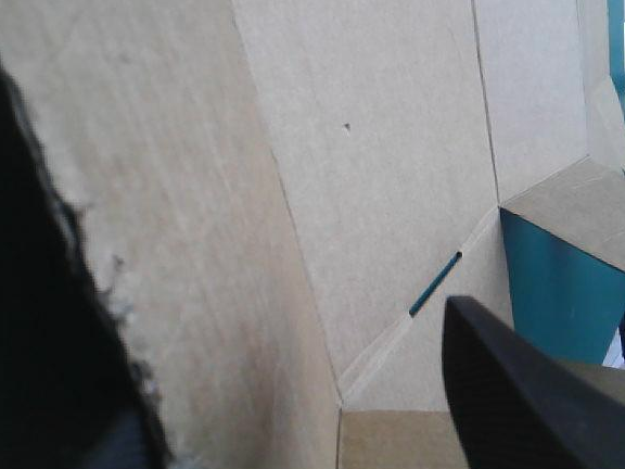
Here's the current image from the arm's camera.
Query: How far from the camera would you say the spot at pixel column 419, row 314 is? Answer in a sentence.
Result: In this image, the depth of the spot at pixel column 419, row 314 is roughly 25.0 centimeters.
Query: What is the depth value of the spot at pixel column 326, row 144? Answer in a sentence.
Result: The camera is separated from the spot at pixel column 326, row 144 by 19.1 centimeters.
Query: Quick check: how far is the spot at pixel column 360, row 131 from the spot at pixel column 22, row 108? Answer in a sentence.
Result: The spot at pixel column 360, row 131 and the spot at pixel column 22, row 108 sit about 15.4 centimeters from each other.
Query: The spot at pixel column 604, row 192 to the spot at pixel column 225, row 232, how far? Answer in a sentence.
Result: Taking depth into account, the spot at pixel column 604, row 192 and the spot at pixel column 225, row 232 are 30.3 centimeters apart.
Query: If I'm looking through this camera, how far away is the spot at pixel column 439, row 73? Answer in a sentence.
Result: The camera is separated from the spot at pixel column 439, row 73 by 25.7 centimeters.
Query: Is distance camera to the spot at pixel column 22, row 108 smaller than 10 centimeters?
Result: yes
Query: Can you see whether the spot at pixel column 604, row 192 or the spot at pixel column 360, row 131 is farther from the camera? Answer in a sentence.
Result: In terms of distance to the camera, between the spot at pixel column 604, row 192 and the spot at pixel column 360, row 131 the larger belongs to the spot at pixel column 604, row 192.
